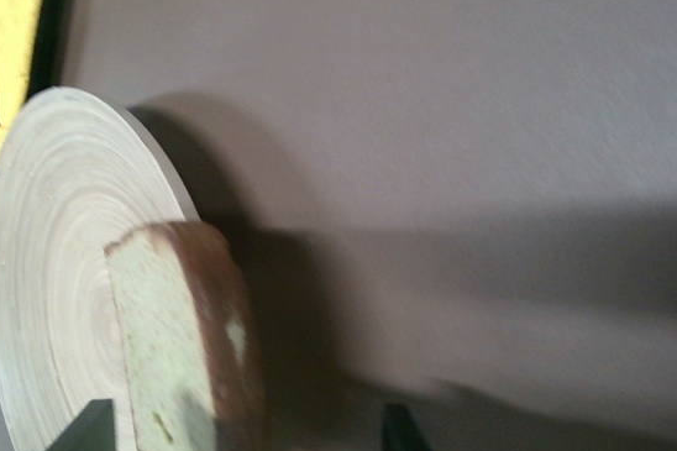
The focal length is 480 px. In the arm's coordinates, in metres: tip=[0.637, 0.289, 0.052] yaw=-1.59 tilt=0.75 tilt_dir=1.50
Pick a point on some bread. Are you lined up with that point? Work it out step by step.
Bread: pixel (189, 358)
Going straight down, the gripper lands at: (253, 416)
Offset right in the image ≈ -0.014 m
Offset up in the image ≈ 0.022 m
Image right, in the arm's axes = (cos(yaw), sin(yaw)) = (cos(-1.59), sin(-1.59)) = (-0.019, -1.000)
Image up, in the arm's axes = (-sin(yaw), cos(yaw)) = (1.000, -0.019)
Move = offset right × image right + offset up × image up = -0.014 × (-0.019, -1.000) + 0.022 × (1.000, -0.019) = (0.022, 0.014) m
Target = tip + move = (0.637, 0.289) + (0.022, 0.014) = (0.659, 0.303) m
Length of the move = √(0.022² + 0.014²) = 0.026 m
Lined up (within 0.02 m)? 0.026 ≥ 0.02, so no
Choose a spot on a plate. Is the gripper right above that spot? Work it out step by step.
Plate: pixel (41, 278)
Going straight down, the gripper lands at: (253, 416)
Offset right in the image ≈ -0.270 m
Offset up in the image ≈ 0.018 m
Image right, in the arm's axes = (cos(yaw), sin(yaw)) = (cos(-1.59), sin(-1.59)) = (-0.019, -1.000)
Image up, in the arm's axes = (-sin(yaw), cos(yaw)) = (1.000, -0.019)
Move = offset right × image right + offset up × image up = -0.270 × (-0.019, -1.000) + 0.018 × (1.000, -0.019) = (0.023, 0.270) m
Target = tip + move = (0.637, 0.289) + (0.023, 0.270) = (0.660, 0.559) m
Length of the move = √(0.023² + 0.270²) = 0.271 m
Lined up (within 0.02 m)? 0.271 ≥ 0.02, so no
